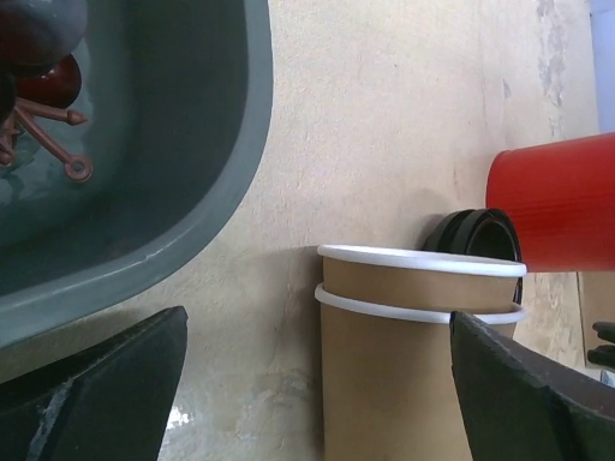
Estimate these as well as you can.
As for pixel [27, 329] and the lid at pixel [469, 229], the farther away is the lid at pixel [469, 229].
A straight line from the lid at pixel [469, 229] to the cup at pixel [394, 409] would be 12.6 cm long.
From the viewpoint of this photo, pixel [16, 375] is 13.6 cm away.
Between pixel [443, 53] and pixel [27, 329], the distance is 31.6 cm.
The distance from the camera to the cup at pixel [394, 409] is 17.1 cm.
